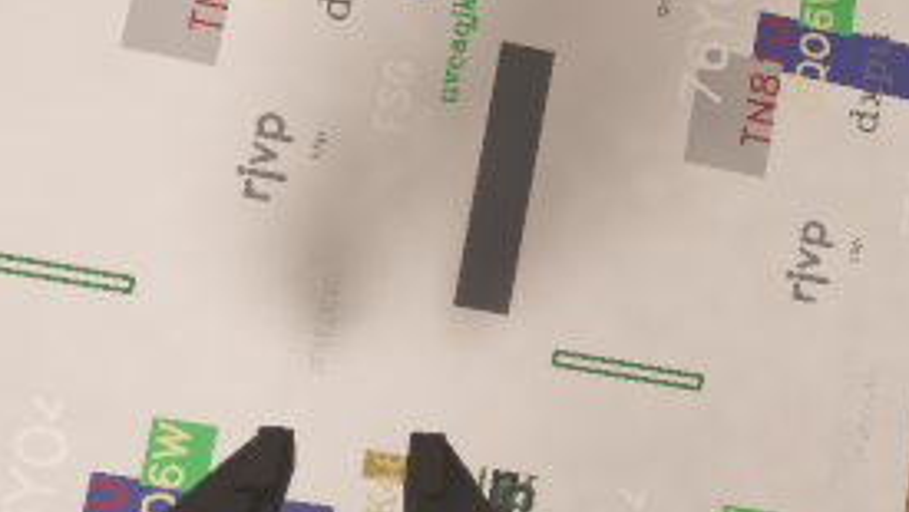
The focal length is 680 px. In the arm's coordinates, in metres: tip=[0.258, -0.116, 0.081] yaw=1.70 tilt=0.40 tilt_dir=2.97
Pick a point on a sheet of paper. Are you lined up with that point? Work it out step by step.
Sheet of paper: at (209, 209)
Where the gripper would land: (356, 415)
Error right in the image ≈ -0.033 m
Error up in the image ≈ 0.044 m
Image right, in the arm's axes = (cos(yaw), sin(yaw)) = (cos(1.70), sin(1.70)) = (-0.129, 0.992)
Image up, in the arm's axes = (-sin(yaw), cos(yaw)) = (-0.992, -0.129)
Move = error right × image right + error up × image up = -0.033 × (-0.129, 0.992) + 0.044 × (-0.992, -0.129) = (-0.039, -0.038) m
New position = tip + move = (0.258, -0.116) + (-0.039, -0.038) = (0.219, -0.154) m
Distance to move = √((-0.039)² + (-0.038)²) = 0.054 m
Lined up (within 0.02 m)? 0.054 ≥ 0.02, so no
